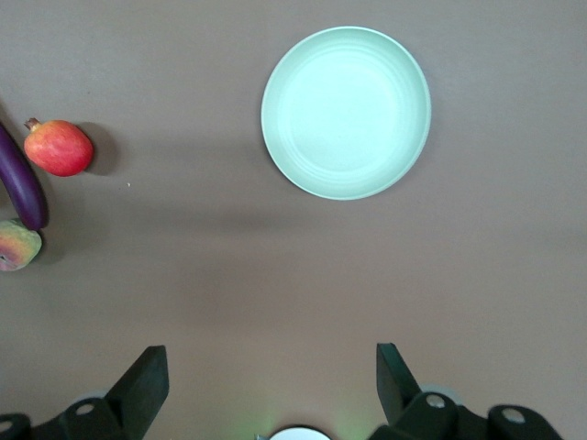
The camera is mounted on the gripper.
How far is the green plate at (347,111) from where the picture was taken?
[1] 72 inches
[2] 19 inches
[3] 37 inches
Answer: 2
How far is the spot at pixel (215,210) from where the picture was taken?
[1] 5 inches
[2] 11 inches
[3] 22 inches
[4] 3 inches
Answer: 3
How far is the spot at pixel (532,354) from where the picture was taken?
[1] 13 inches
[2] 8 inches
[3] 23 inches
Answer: 3
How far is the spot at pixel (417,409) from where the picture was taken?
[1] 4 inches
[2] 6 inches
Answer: 1
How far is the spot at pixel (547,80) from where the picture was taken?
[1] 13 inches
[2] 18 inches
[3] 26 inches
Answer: 2
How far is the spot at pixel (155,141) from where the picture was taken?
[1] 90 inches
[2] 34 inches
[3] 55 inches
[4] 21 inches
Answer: 4
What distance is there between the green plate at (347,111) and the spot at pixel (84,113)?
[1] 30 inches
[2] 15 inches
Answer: 2
